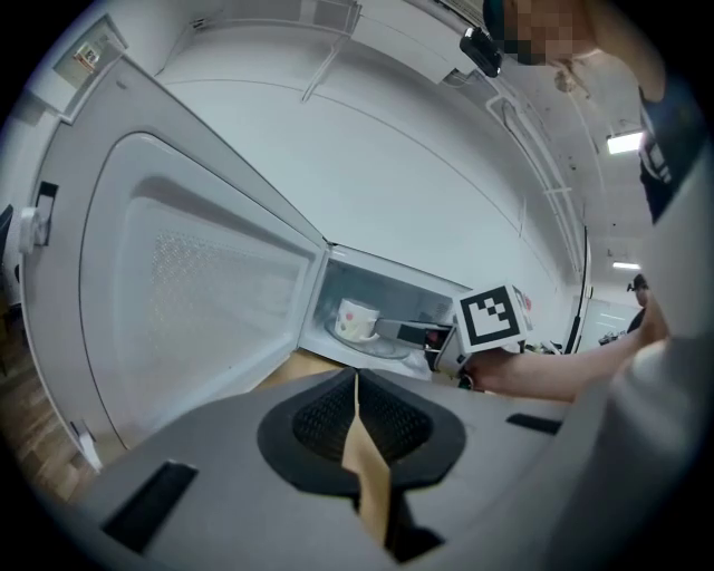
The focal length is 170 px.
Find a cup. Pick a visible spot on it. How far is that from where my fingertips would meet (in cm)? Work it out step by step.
Where the fingertips would meet: pixel (367, 362), depth ≈ 11.0 cm
Cup: pixel (355, 320), depth ≈ 38.0 cm
Forward = object depth - fingertip depth = 38.0 - 11.0 = 27.0 cm
Right of the fingertips ≈ -1.0 cm
Down from the fingertips ≈ 2.8 cm
Total distance = √(forward² + right² + down²) = √(27.0² + (-1.0)² + 2.8²) = 27.2 cm
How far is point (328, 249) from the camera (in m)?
0.344
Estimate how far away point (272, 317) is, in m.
0.234
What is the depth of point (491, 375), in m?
0.150
